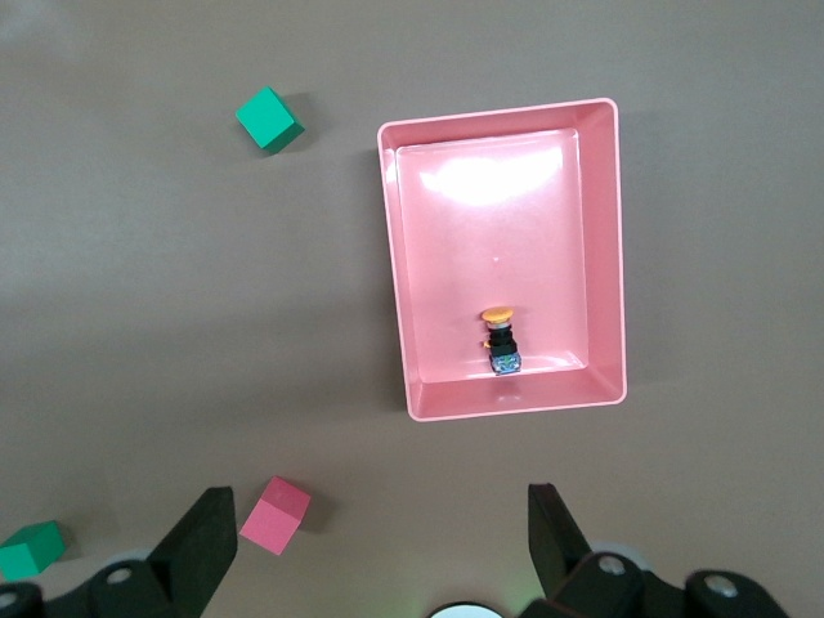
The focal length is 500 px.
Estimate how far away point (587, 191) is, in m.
0.57
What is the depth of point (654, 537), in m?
0.68
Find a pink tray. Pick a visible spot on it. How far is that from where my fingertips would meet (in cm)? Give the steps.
Where the fingertips would meet: at (381, 492), depth ≈ 16.4 cm
Pink tray: at (502, 198), depth ≈ 59.9 cm
Ahead = object depth - fingertip depth = 59.9 - 16.4 = 43.5 cm
Right of the fingertips ≈ 11.7 cm
Down from the fingertips ≈ -19.5 cm
Total distance = √(ahead² + right² + down²) = √(43.5² + 11.7² + (-19.5)²) = 49.1 cm
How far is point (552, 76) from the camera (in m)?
0.57
